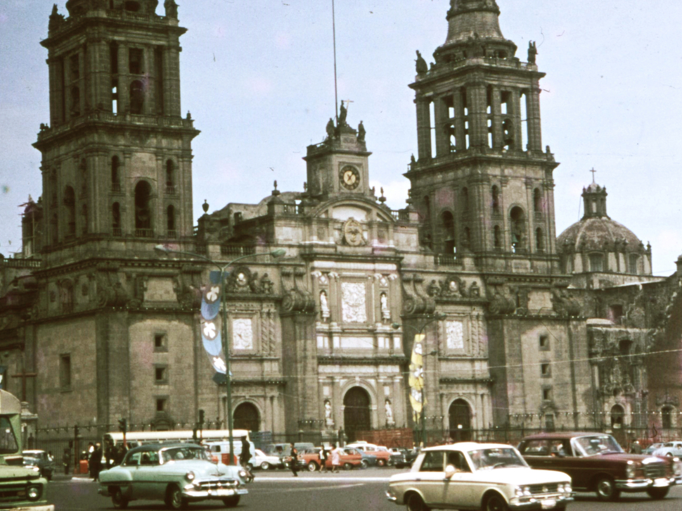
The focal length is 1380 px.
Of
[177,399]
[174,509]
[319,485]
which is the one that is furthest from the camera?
[177,399]

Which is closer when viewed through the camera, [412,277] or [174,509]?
[174,509]

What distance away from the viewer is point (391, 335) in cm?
7744

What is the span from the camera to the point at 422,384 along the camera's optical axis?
68558mm

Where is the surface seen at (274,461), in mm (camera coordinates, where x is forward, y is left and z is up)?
(60123, 2914, -8997)

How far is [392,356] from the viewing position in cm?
7708

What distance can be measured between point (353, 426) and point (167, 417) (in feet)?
39.5

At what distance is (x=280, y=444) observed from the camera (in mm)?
62558

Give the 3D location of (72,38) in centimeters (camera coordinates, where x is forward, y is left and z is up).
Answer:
(7143, 1401, 1131)

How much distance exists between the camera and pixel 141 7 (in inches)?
2829

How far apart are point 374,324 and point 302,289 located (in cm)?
502

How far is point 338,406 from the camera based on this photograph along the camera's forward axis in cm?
7468

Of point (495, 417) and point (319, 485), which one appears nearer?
point (319, 485)

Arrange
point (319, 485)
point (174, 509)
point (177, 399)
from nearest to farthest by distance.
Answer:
point (174, 509)
point (319, 485)
point (177, 399)

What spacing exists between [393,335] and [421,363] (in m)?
8.94

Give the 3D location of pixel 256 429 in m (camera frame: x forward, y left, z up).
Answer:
(71.97, 4.42, -9.09)

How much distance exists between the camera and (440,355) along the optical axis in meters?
78.7

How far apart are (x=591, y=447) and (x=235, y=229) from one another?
4791 centimetres

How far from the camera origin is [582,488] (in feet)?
98.3

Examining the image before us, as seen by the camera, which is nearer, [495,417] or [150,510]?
[150,510]

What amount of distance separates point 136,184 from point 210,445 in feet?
67.2

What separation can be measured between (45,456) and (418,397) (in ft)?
61.4

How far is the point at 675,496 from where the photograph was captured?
31562 millimetres
